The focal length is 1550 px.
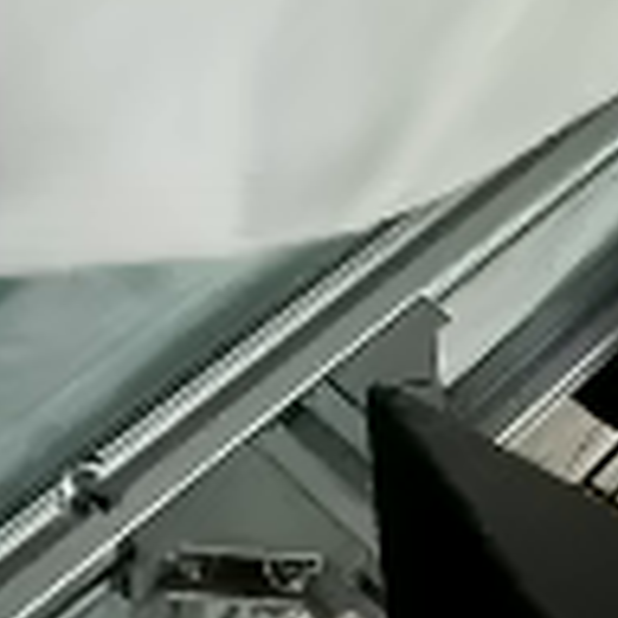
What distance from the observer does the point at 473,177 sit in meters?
0.320

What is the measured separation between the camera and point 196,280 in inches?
9.90

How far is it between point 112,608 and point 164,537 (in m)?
0.036

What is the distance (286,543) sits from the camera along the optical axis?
25.1 cm

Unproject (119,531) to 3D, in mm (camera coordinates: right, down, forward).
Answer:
(-30, 35, 246)

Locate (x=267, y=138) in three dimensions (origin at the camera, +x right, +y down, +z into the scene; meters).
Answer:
(-0.006, -0.027, 0.243)

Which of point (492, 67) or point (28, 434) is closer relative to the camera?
point (28, 434)

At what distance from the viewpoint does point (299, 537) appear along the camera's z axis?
0.829 ft

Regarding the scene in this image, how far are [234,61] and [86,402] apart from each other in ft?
0.203

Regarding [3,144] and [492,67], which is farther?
[492,67]

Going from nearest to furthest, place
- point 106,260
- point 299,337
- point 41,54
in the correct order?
point 41,54 → point 106,260 → point 299,337

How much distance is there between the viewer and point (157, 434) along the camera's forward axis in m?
0.259

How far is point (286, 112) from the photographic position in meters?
0.243

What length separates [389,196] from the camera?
0.295 m

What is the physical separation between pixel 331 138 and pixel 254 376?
1.73 inches

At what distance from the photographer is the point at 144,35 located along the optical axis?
0.644 ft

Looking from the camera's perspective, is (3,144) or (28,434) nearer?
(3,144)

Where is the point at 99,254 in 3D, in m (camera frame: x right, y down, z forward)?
(-0.030, -0.008, 0.222)

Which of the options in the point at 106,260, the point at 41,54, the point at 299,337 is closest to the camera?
the point at 41,54

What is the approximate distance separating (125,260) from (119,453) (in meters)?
0.040

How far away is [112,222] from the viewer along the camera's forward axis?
0.721 feet

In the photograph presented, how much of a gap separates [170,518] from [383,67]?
8.3cm

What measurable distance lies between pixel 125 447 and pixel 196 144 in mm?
57
